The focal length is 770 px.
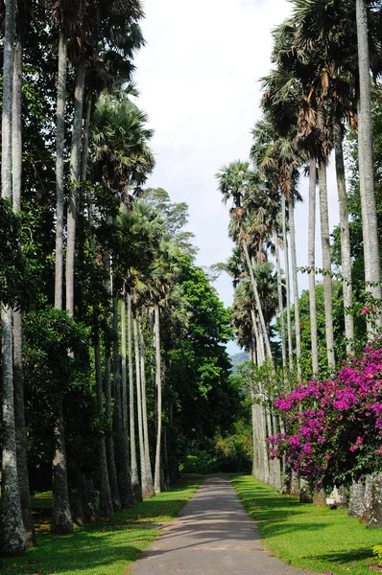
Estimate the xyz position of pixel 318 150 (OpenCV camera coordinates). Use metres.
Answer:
(4.51, -4.85, 27.39)

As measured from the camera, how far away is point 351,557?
1470 centimetres

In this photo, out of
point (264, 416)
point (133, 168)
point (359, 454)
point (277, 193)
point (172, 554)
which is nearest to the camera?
point (359, 454)

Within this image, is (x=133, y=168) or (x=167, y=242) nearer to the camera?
(x=133, y=168)

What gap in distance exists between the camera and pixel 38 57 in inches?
1092

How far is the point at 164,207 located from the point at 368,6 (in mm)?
57046

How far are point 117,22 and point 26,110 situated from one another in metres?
5.31

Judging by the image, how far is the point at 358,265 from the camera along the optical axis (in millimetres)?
39969

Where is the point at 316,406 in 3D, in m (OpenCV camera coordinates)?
(2.37, 2.26, 14.59)

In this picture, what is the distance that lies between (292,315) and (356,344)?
45630 mm

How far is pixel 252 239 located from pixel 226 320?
2168 centimetres

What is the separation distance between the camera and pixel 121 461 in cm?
3578

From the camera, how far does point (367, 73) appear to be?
19.5m

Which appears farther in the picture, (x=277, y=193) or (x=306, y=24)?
(x=277, y=193)

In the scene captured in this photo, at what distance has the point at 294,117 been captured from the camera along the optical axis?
2772cm

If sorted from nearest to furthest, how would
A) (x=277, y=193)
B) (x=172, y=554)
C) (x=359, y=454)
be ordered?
(x=359, y=454) → (x=172, y=554) → (x=277, y=193)

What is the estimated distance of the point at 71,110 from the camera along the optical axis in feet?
98.9

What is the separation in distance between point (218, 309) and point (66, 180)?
45.4 m

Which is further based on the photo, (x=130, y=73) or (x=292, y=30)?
(x=130, y=73)

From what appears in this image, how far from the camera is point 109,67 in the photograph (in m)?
29.9

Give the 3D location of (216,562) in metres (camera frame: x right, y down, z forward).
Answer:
(0.50, 5.39, 15.14)

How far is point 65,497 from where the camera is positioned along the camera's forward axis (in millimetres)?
23234

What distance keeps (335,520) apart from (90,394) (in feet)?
27.2
